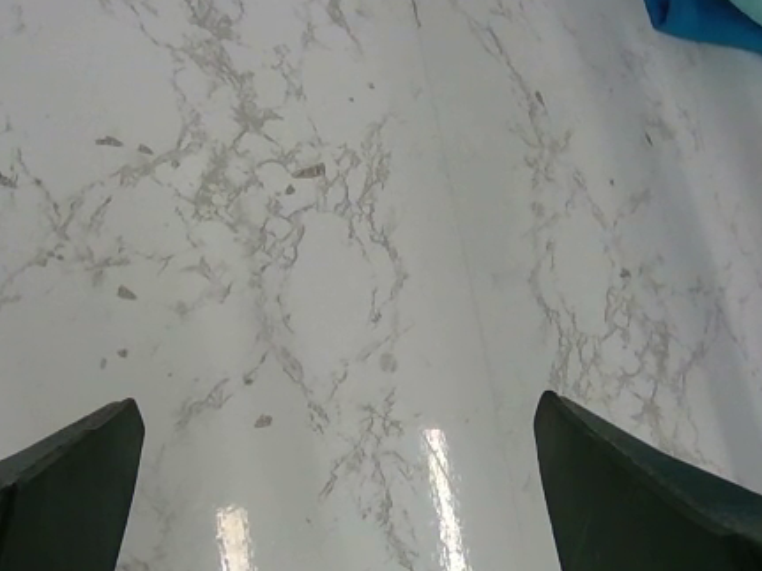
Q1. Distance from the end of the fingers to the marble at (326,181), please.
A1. 12.9 in

